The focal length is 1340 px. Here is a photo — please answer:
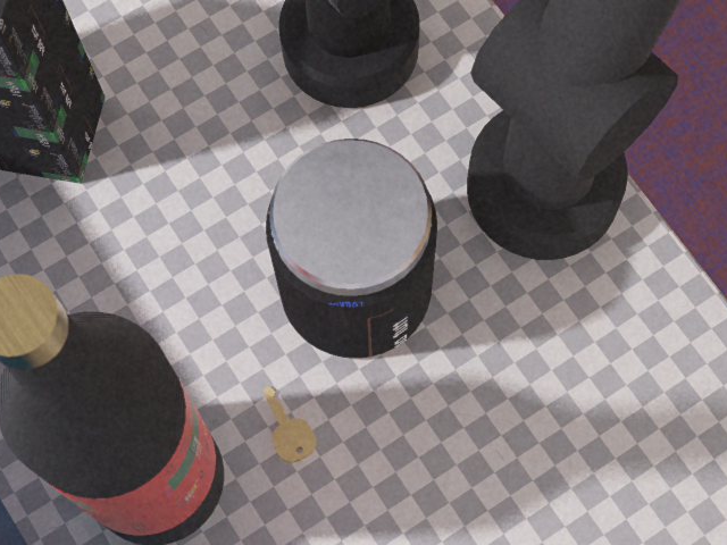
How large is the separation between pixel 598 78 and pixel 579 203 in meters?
0.147

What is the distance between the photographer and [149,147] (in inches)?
32.18

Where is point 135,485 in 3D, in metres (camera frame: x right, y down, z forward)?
(-0.100, 0.094, 0.591)

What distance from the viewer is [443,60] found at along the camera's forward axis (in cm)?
83.4

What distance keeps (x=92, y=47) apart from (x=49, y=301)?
408 mm

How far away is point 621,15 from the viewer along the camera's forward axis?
1.925ft

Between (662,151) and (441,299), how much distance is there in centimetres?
96.6

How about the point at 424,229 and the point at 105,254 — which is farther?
the point at 105,254

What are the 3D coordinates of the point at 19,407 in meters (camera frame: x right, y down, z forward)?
(-0.137, 0.054, 0.535)

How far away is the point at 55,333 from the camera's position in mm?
467

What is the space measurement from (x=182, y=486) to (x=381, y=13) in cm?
29.5

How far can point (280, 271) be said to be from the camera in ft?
2.237

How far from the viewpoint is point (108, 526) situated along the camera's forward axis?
68.8cm

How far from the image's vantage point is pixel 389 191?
0.673 m

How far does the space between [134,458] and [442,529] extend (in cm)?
23.3

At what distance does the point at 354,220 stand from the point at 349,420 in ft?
0.467

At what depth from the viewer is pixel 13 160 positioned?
794 millimetres

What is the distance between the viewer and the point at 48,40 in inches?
27.91

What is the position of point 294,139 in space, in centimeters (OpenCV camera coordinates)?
(-4.2, -8.2, 81.8)
